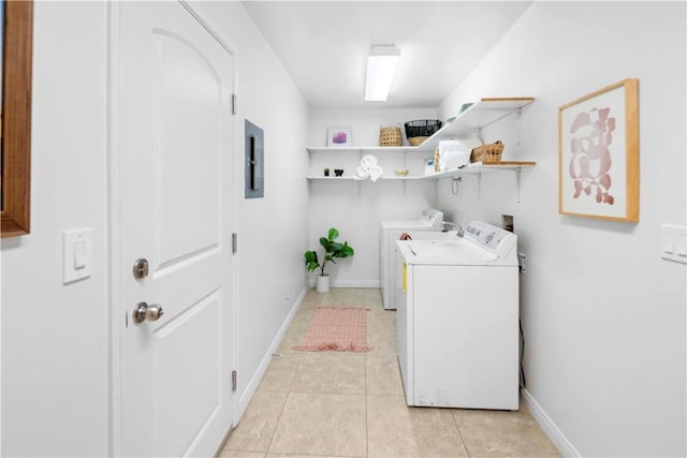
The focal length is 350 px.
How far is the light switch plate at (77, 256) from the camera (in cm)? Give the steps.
Opposite edges: (76, 229), (76, 281)
Physical size ~ 12.9 cm
Apparent size = 281 - 229 = 52 px
Depth = focal length * physical size / apparent size = 350 * 12.9 / 52 = 86.8 cm
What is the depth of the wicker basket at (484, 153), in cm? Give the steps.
Opposite edges: (470, 154), (503, 151)
Physical size ~ 19.4 cm
Apparent size = sqrt((503 - 470)**2 + (154 - 151)**2) = 33 px
Depth = focal length * physical size / apparent size = 350 * 19.4 / 33 = 205.8 cm
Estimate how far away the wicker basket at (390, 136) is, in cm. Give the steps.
Opposite edges: (379, 136), (402, 136)
Physical size ~ 29.4 cm
Apparent size = 402 - 379 = 23 px
Depth = focal length * physical size / apparent size = 350 * 29.4 / 23 = 447.4 cm
